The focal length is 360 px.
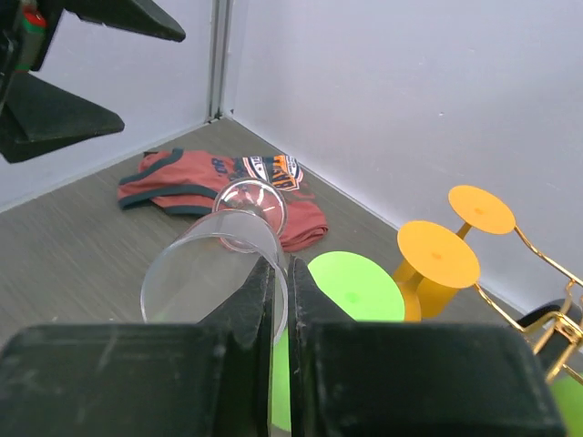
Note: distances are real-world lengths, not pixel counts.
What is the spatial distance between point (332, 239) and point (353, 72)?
0.31m

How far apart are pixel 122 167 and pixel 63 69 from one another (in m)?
0.18

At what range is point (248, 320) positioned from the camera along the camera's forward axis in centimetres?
8.2

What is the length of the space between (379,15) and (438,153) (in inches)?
9.76

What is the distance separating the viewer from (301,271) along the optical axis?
124 millimetres

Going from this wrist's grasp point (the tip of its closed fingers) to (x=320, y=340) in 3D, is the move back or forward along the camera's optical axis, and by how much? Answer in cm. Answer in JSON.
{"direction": "back", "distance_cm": 10.9}

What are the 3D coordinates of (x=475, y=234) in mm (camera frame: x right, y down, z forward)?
(346, 22, 649)

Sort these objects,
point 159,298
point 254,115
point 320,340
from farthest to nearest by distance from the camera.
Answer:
1. point 254,115
2. point 159,298
3. point 320,340

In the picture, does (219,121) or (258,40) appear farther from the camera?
(219,121)

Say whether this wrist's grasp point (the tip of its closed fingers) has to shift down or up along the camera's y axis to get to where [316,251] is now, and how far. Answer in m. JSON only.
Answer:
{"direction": "down", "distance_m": 0.034}

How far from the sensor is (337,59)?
65.1 centimetres

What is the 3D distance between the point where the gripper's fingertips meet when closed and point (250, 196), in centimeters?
8.9

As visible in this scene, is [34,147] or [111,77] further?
[111,77]

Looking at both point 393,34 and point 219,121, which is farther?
point 219,121

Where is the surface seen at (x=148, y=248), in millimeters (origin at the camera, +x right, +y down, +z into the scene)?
(-220, 41, 569)

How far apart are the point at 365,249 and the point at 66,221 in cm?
51.1

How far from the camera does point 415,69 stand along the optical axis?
0.58m

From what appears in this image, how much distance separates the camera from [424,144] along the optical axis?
0.63 meters

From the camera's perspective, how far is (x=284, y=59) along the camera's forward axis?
0.72 m

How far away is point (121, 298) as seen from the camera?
0.50 meters

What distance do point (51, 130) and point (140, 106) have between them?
0.55 metres

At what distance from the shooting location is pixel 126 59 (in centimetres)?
64.5

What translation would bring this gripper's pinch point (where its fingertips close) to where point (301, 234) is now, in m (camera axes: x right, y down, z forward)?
(0.027, 0.003, 0.474)

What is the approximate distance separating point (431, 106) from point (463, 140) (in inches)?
3.05

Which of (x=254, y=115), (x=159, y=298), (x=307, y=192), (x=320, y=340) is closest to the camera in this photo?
(x=320, y=340)

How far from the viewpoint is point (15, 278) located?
49.1 cm

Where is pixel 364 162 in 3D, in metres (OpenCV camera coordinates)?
(0.157, -0.121, 0.719)
